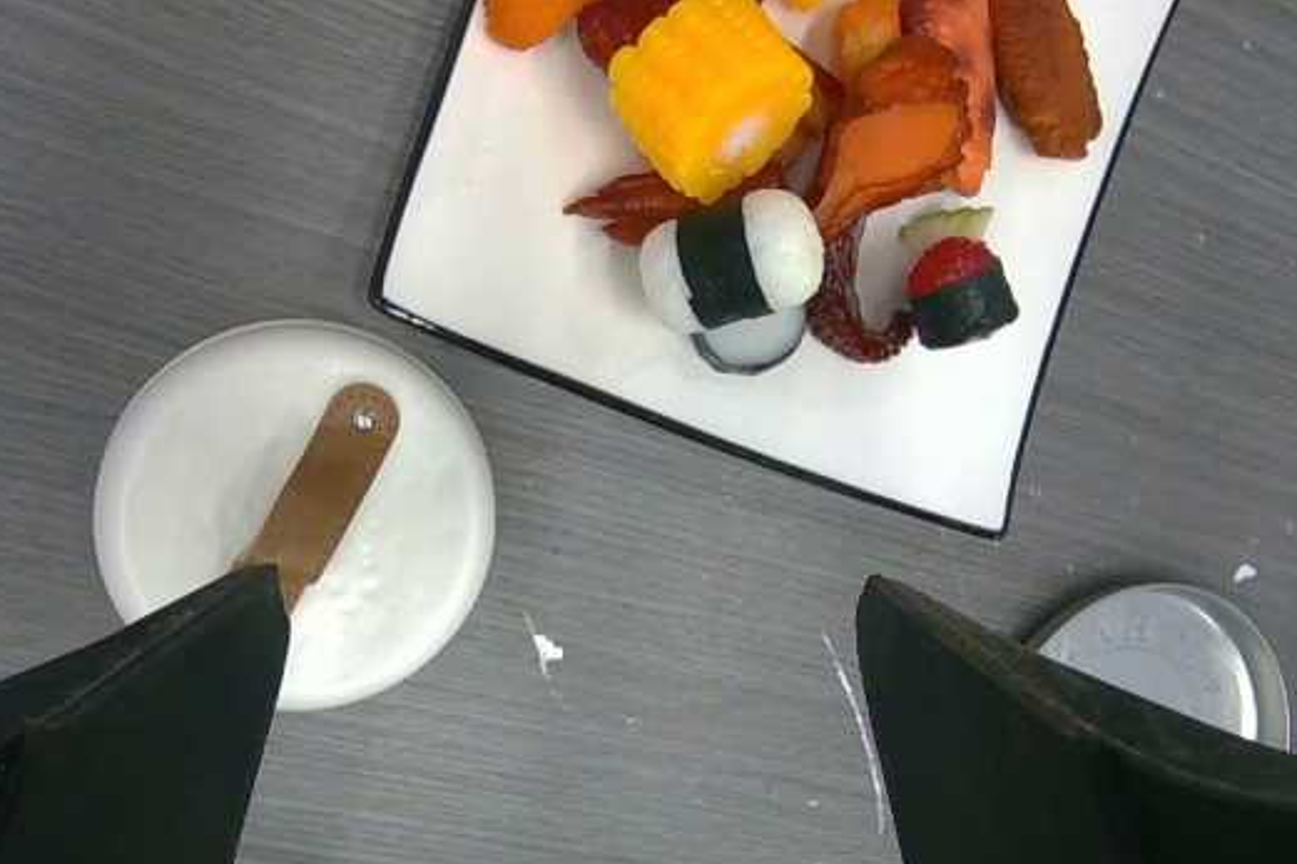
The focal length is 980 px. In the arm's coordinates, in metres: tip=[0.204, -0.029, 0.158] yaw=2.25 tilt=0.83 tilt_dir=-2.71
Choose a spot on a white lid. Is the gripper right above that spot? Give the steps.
White lid: pixel (210, 439)
Where the gripper would land: (451, 503)
Offset right in the image ~ -0.063 m
Offset up in the image ~ 0.017 m
Image right, in the arm's axes = (cos(yaw), sin(yaw)) = (cos(2.25), sin(2.25)) = (-0.628, 0.778)
Image up, in the arm's axes = (-sin(yaw), cos(yaw)) = (-0.778, -0.628)
Move = offset right * image right + offset up * image up = -0.063 * (-0.628, 0.778) + 0.017 * (-0.778, -0.628) = (0.026, -0.060) m
Target = tip + move = (0.204, -0.029) + (0.026, -0.060) = (0.230, -0.089) m
Length of the move = sqrt(0.026**2 + (-0.060)**2) = 0.065 m
Lined up (within 0.02 m)? 0.065 >= 0.02, so no
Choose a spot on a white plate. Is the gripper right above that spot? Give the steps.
White plate: pixel (486, 265)
Where the gripper would land: (451, 503)
Offset right in the image ~ 0.010 m
Offset up in the image ~ 0.065 m
Image right, in the arm's axes = (cos(yaw), sin(yaw)) = (cos(2.25), sin(2.25)) = (-0.628, 0.778)
Image up, in the arm's axes = (-sin(yaw), cos(yaw)) = (-0.778, -0.628)
Move = offset right * image right + offset up * image up = 0.010 * (-0.628, 0.778) + 0.065 * (-0.778, -0.628) = (-0.057, -0.033) m
Target = tip + move = (0.204, -0.029) + (-0.057, -0.033) = (0.147, -0.062) m
Length of the move = sqrt((-0.057)**2 + (-0.033)**2) = 0.066 m
Lined up (within 0.02 m)? 0.066 >= 0.02, so no
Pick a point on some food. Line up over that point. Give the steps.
Food: pixel (1039, 46)
Where the gripper would land: (451, 503)
Offset right in the image ~ 0.180 m
Offset up in the image ~ 0.140 m
Image right, in the arm's axes = (cos(yaw), sin(yaw)) = (cos(2.25), sin(2.25)) = (-0.628, 0.778)
Image up, in the arm's axes = (-sin(yaw), cos(yaw)) = (-0.778, -0.628)
Move = offset right * image right + offset up * image up = 0.180 * (-0.628, 0.778) + 0.140 * (-0.778, -0.628) = (-0.222, 0.052) m
Target = tip + move = (0.204, -0.029) + (-0.222, 0.052) = (-0.018, 0.023) m
Length of the move = sqrt((-0.222)**2 + 0.052**2) = 0.228 m
Lined up before moving (within 0.02 m)? 0.228 >= 0.02, so no
